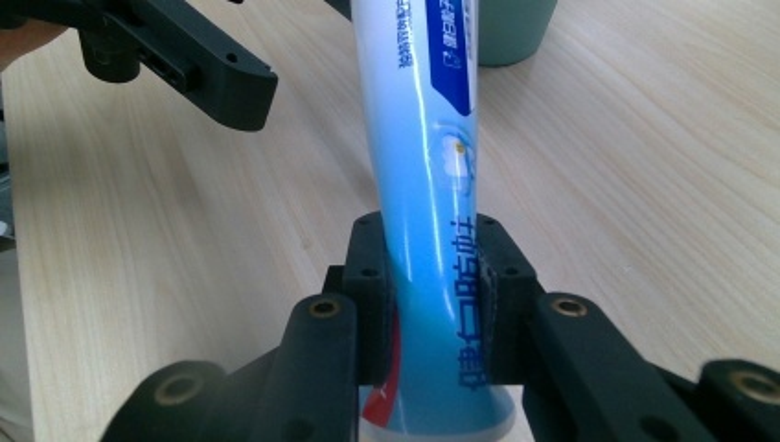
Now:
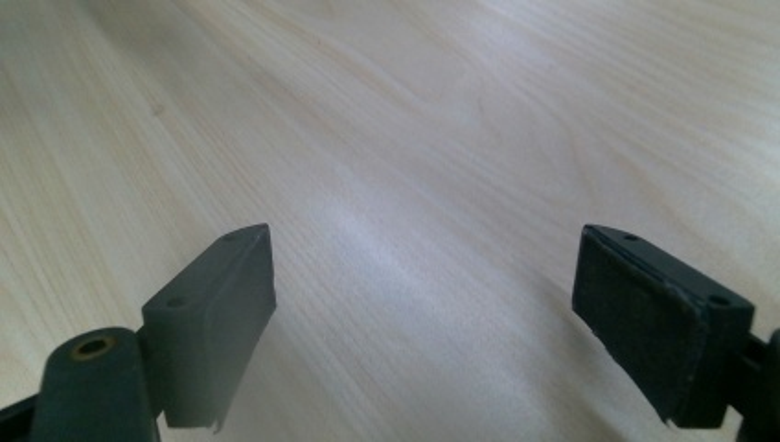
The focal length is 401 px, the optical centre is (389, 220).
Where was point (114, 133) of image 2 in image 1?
[273, 259]
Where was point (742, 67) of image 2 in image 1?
out of view
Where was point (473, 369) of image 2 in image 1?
out of view
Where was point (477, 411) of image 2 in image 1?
out of view
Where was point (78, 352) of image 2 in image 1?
on the gripper
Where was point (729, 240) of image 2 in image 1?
out of view
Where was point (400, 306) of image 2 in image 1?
out of view
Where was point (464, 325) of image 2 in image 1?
out of view
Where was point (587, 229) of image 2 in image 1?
on the gripper
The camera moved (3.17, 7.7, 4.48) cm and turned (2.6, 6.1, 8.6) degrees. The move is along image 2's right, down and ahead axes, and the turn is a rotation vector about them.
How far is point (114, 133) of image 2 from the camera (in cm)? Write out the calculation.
Match in image 1: (273, 259)
Lens distortion: small
With the camera's turn undone = (273, 259) rotated by (-2.6, -6.1, -8.6) degrees = (233, 300)
Parallax in y = 300 - 133 = 167 px
Pixels from centre = 300 - 220 = 80 px
Depth = (focal length · move down - pixels from centre · move ahead) / parallax = (401 · 7.7 - 80 · 4.48) / 167 = (3087.7 - 358.4) / 167 = 2729.3 / 167 = 16.3 cm
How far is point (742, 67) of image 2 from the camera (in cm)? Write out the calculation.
Match in image 1: out of view, so can't triangulate
Depth ≈ 15.0 cm
